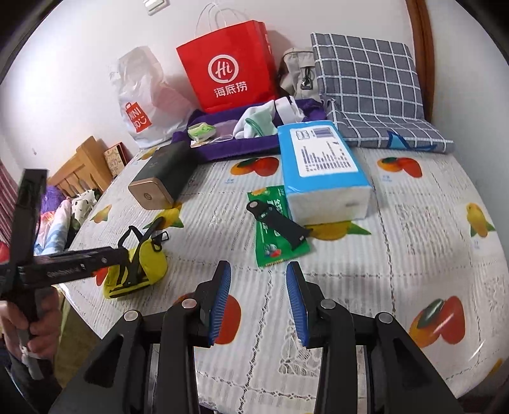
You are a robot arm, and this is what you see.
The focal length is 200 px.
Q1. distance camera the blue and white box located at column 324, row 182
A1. 7.2 inches.

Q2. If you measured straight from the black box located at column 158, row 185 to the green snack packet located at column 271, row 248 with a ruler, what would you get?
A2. 7.8 inches.

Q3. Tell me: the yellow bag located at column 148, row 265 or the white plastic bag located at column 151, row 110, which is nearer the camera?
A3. The yellow bag.

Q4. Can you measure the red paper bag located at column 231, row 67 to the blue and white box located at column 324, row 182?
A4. 17.1 inches.

